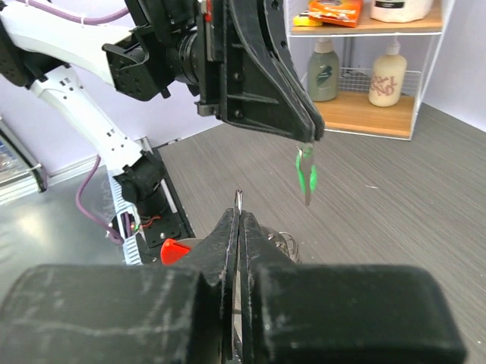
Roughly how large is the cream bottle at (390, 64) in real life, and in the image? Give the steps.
Physical size ≈ 16.1 cm
Endpoints: (382, 106), (395, 40)
Size in the image = √((395 - 382)² + (106 - 40)²) = 67 px
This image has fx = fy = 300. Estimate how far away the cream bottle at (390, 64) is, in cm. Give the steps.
Depth = focal length × physical size / size in the image = 300 × 16.1 / 67 = 72.1 cm
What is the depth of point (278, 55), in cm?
22.9
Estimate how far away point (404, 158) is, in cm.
66.4
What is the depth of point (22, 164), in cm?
75.3
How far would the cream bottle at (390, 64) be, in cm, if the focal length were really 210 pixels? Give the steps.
Depth = focal length × physical size / size in the image = 210 × 16.1 / 67 = 50.5 cm
